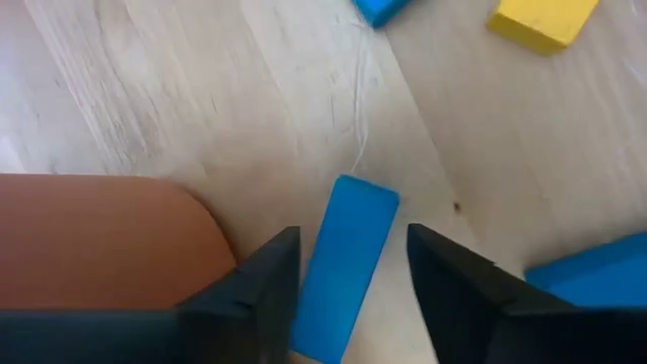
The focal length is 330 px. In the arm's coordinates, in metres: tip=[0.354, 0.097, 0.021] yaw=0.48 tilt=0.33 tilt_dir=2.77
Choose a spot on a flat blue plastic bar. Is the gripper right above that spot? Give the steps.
Flat blue plastic bar: pixel (348, 265)
Going straight down, the gripper lands at: (360, 234)
Error right in the picture ≈ -0.005 m
Error up in the picture ≈ -0.011 m
Picture right, in the arm's axes = (cos(yaw), sin(yaw)) = (cos(0.48), sin(0.48)) = (0.887, 0.462)
Picture up, in the arm's axes = (-sin(yaw), cos(yaw)) = (-0.462, 0.887)
Move = error right · picture right + error up · picture up = -0.005 · (0.887, 0.462) + (-0.011) · (-0.462, 0.887) = (0.001, -0.012) m
Goal = tip + move = (0.354, 0.097) + (0.001, -0.012) = (0.355, 0.085) m
Distance to move = √(0.001² + (-0.012)²) = 0.012 m
Lined up (within 0.02 m)? 0.012 < 0.02, so yes
